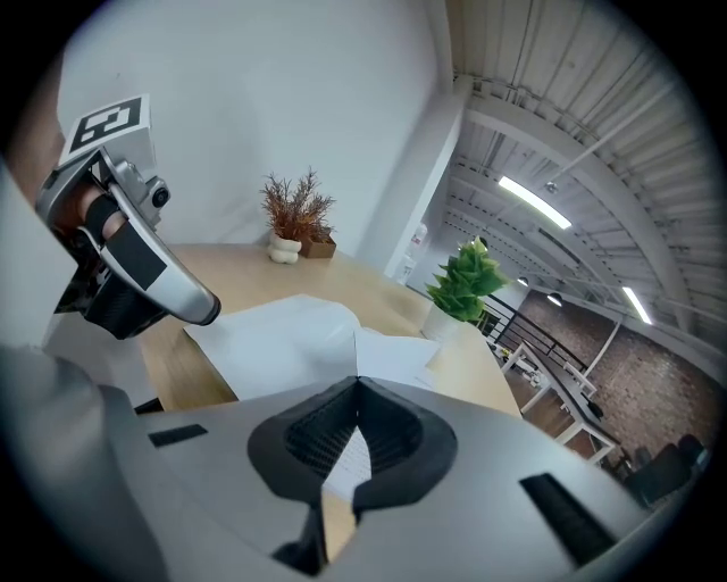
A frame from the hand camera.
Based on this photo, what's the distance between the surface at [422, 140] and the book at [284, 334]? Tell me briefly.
171.9 centimetres or so.
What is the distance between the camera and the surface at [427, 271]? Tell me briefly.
The camera is 510.1 centimetres from the surface at [427, 271].
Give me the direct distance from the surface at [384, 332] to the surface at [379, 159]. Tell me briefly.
The distance is about 111.8 centimetres.
